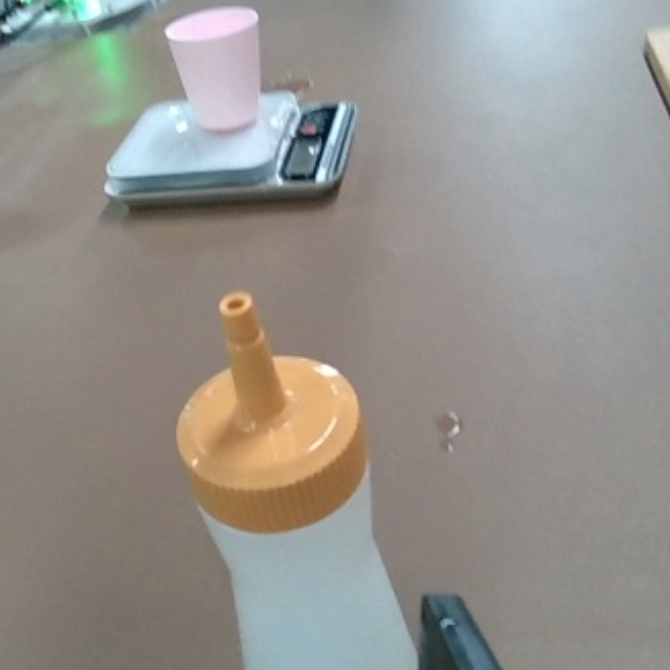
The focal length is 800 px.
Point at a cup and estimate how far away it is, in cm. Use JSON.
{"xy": [212, 42], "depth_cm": 61.6}
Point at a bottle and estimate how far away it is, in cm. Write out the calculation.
Location: (271, 435)
Edges: (219, 551), (369, 516)
Size in pixels = √((369 - 219)² + (551 - 516)²) = 154 px
True size ≈ 4.5 cm
Distance from the camera = focal length · true size / size in pixels = 800 · 4.5 / 154 = 23.4 cm
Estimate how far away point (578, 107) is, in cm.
67.1
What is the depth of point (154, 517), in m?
0.409
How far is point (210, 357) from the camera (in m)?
0.502
